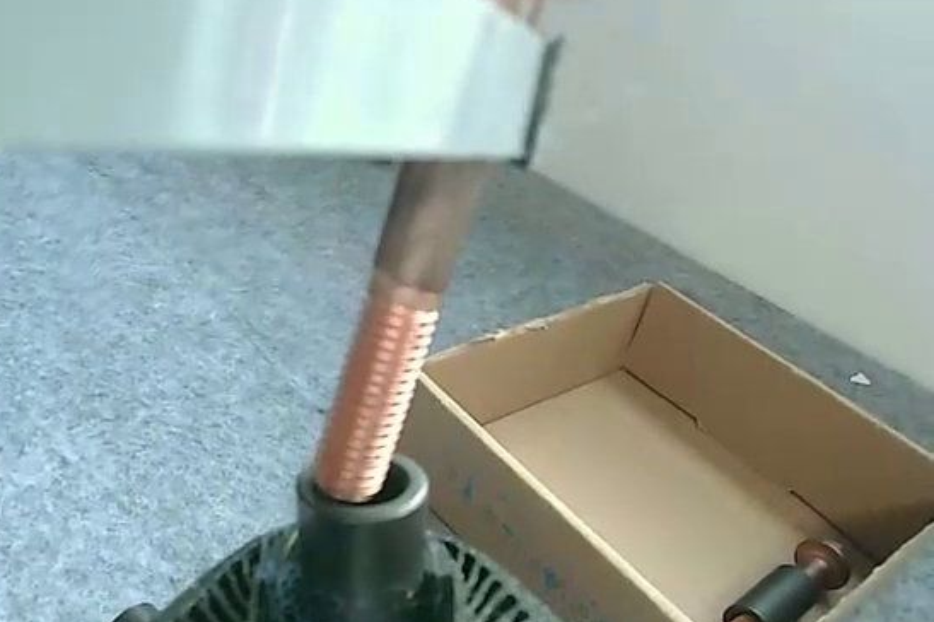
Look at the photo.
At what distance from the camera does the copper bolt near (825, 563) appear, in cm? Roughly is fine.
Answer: 29 centimetres.
